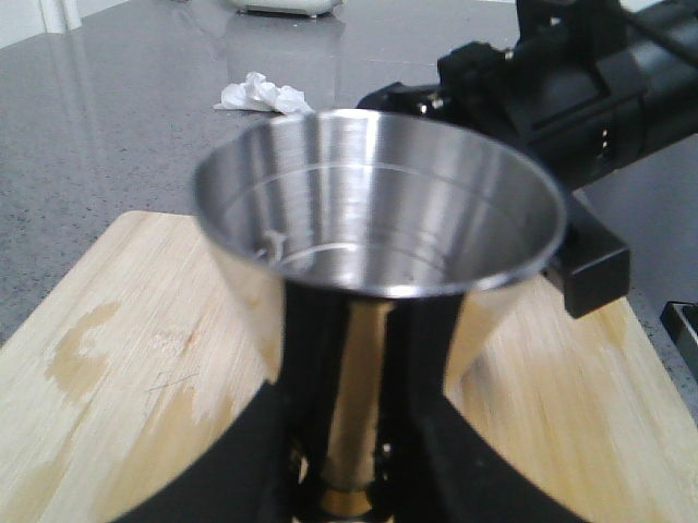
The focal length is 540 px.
> Depth to the point at 435,94, please. I need it in millimetres.
Roughly 214 mm
> how far away is the point at 288,460 from the point at 435,94
I need it in millimetres.
Roughly 170 mm
> Depth of the point at 16,441 from the viewer (millimetres)?
Roughly 183 mm
